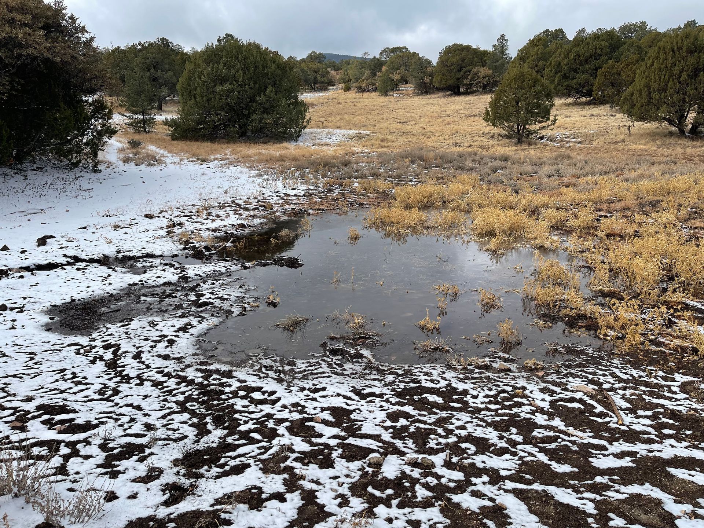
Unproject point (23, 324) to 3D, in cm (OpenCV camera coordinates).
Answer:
(-448, 83, 565)

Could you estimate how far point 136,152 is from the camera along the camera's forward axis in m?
19.4

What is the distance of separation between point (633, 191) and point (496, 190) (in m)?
4.02

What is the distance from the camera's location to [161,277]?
7.53 m

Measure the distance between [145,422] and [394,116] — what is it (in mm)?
40861

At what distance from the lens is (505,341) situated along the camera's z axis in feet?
17.6

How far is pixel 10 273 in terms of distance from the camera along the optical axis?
724 centimetres

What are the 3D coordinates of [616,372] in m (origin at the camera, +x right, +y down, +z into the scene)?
(2.96, 1.22, 4.64)

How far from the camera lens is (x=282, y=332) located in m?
5.71

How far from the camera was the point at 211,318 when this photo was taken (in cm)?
607

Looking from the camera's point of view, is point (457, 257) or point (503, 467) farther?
point (457, 257)

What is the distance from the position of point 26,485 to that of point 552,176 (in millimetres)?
18041

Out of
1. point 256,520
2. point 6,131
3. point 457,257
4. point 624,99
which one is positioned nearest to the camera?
point 256,520

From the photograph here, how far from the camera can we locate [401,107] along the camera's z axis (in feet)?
156

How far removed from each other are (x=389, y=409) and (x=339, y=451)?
77cm

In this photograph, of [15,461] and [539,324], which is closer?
[15,461]

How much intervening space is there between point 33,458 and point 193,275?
468cm

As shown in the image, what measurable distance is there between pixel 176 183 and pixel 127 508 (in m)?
13.8

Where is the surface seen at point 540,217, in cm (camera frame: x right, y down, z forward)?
(514, -126, 1130)

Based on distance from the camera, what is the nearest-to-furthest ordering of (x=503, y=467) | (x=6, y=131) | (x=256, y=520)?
(x=256, y=520), (x=503, y=467), (x=6, y=131)

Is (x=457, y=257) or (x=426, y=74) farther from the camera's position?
(x=426, y=74)

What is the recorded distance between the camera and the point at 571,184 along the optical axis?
14938 millimetres

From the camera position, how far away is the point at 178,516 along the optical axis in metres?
2.79
